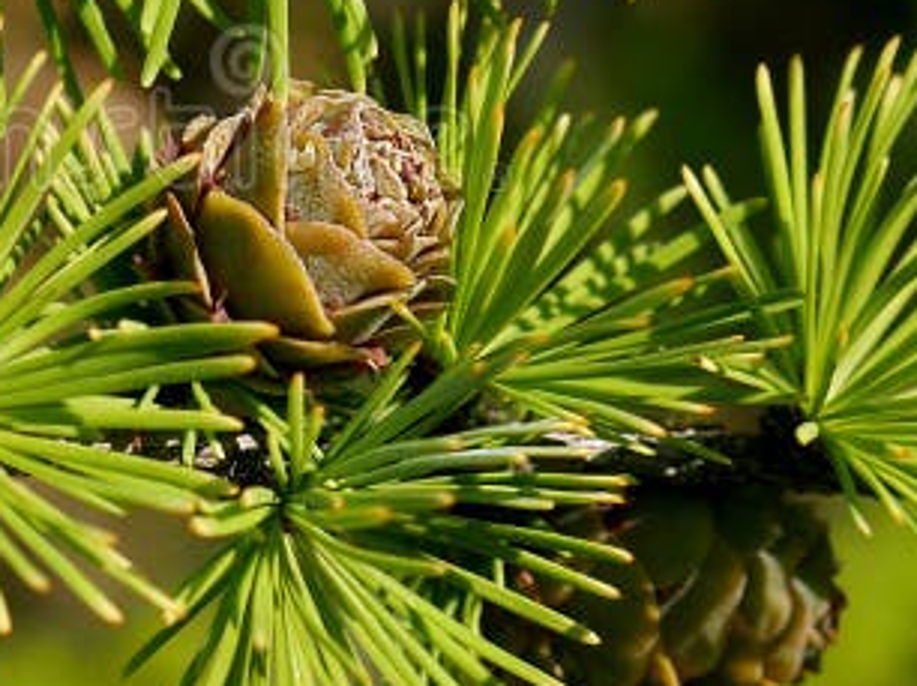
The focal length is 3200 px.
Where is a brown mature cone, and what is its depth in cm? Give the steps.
Position in the image: (699, 603)
Edge pixels: (558, 675), (831, 537)
Span in the image = sqrt((831 - 558)**2 + (675 - 537)**2) = 306 px
Real span ~ 2.4 cm
Depth = focal length * real span / span in the image = 3200 * 2.4 / 306 = 25.1 cm
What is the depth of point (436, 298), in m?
0.240
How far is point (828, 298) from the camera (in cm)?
23.8
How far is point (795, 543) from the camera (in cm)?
25.2
